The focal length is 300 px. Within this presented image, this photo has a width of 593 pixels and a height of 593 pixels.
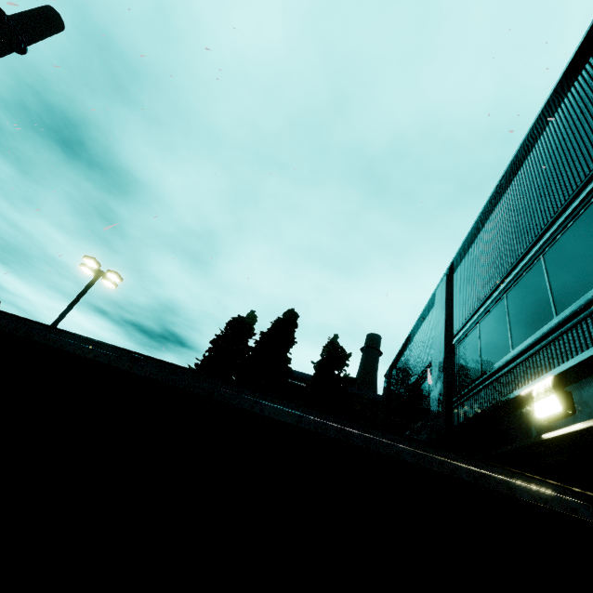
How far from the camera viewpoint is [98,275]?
1643cm

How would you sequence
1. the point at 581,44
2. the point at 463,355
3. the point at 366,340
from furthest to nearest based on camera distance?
the point at 366,340 → the point at 463,355 → the point at 581,44

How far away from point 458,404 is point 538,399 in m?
2.80

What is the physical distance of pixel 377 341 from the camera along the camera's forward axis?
46399mm

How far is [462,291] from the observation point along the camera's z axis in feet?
27.1

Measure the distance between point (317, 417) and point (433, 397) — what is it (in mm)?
6386

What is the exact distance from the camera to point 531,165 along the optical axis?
238 inches

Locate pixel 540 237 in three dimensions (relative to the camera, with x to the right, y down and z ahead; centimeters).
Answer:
(421, -101, 510)

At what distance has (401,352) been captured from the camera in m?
14.1

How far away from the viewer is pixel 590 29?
465 centimetres

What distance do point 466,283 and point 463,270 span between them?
643mm

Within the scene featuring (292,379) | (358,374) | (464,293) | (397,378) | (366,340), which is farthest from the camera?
(366,340)

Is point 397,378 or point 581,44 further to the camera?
point 397,378

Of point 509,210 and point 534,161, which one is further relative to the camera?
point 509,210

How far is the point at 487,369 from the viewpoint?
240 inches

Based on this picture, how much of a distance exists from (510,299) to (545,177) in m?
2.30

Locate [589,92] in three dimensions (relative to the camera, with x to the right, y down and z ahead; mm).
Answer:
(4653, -3224, 4698)

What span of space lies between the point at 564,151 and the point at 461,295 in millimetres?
4060

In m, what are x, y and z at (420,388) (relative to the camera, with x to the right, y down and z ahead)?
(4.41, 3.25, 10.50)

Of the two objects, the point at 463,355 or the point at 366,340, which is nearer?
the point at 463,355

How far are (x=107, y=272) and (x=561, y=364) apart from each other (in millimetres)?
18512

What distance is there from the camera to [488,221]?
7583 mm

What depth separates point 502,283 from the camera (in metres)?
6.06
